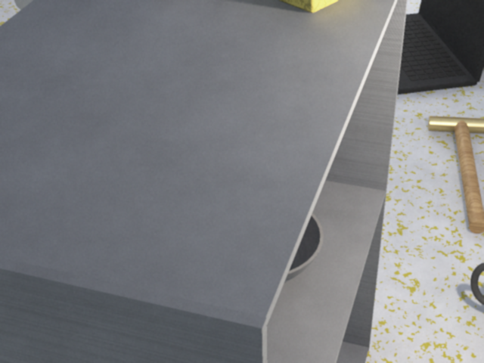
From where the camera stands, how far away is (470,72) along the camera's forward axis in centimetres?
150.6

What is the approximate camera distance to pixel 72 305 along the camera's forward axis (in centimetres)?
37.4

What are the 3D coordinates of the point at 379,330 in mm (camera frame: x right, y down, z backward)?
(179, 194, -1006)

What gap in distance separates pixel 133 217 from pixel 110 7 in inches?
10.49

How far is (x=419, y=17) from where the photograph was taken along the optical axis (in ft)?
5.633

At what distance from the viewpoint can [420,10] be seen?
67.74 inches

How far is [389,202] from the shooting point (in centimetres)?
121.6

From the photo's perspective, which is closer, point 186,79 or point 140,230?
point 140,230

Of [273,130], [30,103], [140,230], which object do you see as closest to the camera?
[140,230]

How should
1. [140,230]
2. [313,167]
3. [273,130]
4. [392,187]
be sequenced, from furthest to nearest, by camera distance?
[392,187], [273,130], [313,167], [140,230]

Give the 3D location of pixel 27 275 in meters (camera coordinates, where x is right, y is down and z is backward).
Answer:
(-0.103, 0.045, -0.371)

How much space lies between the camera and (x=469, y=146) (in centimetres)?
129.0

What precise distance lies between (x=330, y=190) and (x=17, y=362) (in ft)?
1.537

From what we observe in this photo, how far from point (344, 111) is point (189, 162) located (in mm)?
107

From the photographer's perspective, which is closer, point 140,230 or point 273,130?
point 140,230

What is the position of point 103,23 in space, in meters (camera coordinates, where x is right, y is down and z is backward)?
(-0.106, -0.121, -0.591)

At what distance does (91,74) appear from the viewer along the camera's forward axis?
528 mm

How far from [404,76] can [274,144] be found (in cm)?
111.2

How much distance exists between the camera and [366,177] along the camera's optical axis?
2.691ft

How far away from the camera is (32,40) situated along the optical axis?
0.572m

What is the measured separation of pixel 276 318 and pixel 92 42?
0.287 metres

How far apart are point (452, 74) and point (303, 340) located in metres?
0.983

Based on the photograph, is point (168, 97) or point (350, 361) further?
point (350, 361)
